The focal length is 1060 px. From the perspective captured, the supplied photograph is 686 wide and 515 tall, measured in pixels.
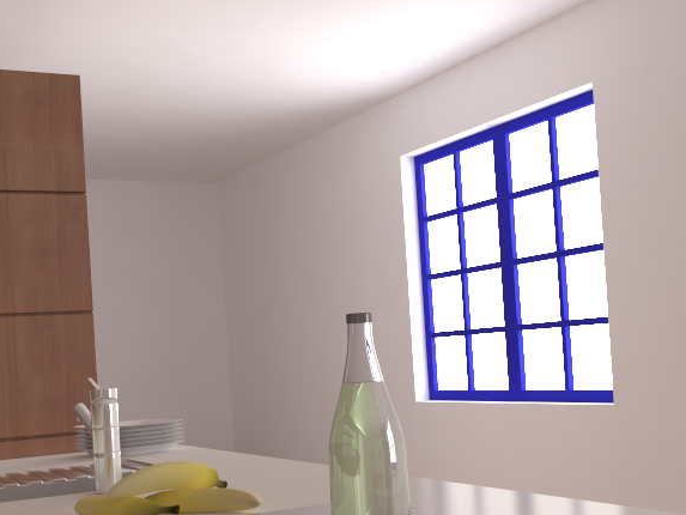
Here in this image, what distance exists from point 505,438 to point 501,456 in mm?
107

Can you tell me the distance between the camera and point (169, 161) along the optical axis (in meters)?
7.88

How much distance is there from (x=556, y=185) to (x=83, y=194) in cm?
239

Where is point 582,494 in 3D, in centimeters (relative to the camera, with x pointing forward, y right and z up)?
(478, 110, -109)

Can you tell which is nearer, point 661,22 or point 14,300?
point 14,300

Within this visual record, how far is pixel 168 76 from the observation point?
561 centimetres

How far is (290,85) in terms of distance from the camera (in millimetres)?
5928

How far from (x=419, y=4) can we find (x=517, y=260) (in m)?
1.42

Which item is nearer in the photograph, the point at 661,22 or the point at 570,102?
the point at 661,22

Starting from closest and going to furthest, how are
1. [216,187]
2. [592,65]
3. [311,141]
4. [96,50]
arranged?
[592,65], [96,50], [311,141], [216,187]

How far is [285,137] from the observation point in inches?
286

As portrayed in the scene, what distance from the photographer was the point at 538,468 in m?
5.07

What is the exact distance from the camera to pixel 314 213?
729 cm

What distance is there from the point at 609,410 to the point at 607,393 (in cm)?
17

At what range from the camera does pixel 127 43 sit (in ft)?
16.5

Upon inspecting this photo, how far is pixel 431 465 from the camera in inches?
234

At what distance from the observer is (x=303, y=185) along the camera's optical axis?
744 cm

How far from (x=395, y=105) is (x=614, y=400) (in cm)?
244

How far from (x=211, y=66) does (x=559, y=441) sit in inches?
100

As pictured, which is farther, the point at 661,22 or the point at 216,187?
the point at 216,187

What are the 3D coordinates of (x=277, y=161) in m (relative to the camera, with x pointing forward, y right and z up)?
(7.83, -0.48, 0.70)

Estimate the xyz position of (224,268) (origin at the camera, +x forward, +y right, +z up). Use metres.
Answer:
(8.84, -0.97, -0.10)

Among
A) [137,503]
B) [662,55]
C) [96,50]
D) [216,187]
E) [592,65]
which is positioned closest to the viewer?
[137,503]
